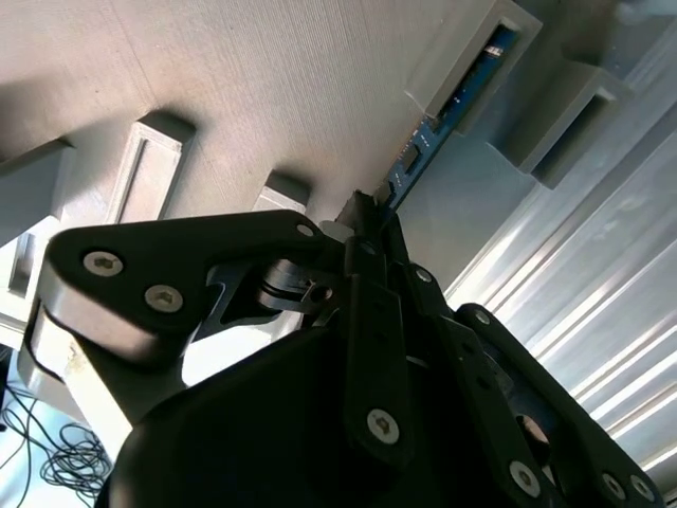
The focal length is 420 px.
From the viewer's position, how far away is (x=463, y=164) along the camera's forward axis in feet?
0.508

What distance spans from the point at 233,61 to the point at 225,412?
116 mm

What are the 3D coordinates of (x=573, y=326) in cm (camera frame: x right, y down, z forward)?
(11.4, 3.7, 20.0)

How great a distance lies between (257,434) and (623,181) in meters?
0.168

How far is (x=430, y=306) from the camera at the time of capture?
113mm

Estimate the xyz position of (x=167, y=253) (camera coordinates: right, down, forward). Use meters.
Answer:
(-0.035, 0.001, 0.087)

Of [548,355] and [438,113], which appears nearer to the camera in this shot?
[438,113]

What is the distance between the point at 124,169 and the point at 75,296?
8.9 cm

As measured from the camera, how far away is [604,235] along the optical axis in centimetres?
17.5

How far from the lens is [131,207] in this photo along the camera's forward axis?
6.18 inches

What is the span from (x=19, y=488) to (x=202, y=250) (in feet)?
6.575

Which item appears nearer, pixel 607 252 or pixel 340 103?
pixel 340 103

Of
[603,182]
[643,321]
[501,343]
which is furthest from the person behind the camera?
[643,321]

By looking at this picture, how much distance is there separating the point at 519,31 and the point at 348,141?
6.3 cm

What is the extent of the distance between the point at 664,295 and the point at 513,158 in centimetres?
12.0

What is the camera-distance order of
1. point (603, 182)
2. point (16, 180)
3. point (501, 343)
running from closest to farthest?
point (501, 343) → point (16, 180) → point (603, 182)

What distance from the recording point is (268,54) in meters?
0.137

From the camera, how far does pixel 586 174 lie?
161 millimetres

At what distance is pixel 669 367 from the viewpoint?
213mm

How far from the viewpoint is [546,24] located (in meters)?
0.131

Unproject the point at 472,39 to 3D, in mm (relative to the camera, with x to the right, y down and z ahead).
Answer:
(37, -58, 114)

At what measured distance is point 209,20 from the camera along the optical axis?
0.432ft

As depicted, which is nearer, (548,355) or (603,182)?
(603,182)
